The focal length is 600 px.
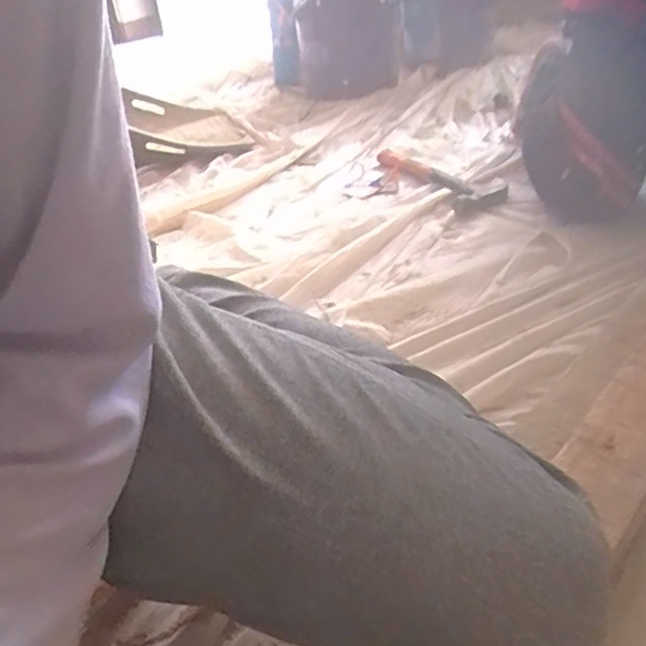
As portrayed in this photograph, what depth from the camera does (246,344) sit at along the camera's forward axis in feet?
0.96

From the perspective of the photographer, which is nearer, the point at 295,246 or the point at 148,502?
the point at 148,502

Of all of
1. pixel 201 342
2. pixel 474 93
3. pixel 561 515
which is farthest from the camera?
pixel 474 93

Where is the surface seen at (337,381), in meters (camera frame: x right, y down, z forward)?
(0.007, 0.027, 0.280)

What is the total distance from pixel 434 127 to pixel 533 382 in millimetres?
784

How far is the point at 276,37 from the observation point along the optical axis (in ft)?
5.24

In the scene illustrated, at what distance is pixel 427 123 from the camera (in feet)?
4.24

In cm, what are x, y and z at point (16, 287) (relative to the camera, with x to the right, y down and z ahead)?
(-9.8, -1.1, 19.2)

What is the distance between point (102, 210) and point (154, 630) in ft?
1.16

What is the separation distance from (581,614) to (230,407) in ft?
0.53

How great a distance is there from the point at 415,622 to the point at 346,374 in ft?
0.35

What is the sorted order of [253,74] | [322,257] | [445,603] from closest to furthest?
[445,603] < [322,257] < [253,74]

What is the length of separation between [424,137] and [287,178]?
1.097 feet

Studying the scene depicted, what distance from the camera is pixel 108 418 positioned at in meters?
0.24

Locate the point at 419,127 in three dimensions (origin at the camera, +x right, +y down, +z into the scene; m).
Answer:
(0.208, -0.420, 1.297)

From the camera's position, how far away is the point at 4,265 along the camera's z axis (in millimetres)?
185

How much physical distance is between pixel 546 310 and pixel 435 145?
575mm

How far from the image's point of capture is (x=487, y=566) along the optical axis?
23.6 centimetres

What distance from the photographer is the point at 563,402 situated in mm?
540

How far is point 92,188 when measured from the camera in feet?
0.61

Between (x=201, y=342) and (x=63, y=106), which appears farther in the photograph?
(x=201, y=342)

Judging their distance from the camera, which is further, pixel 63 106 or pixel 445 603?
pixel 445 603

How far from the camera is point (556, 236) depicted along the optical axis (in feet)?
2.73
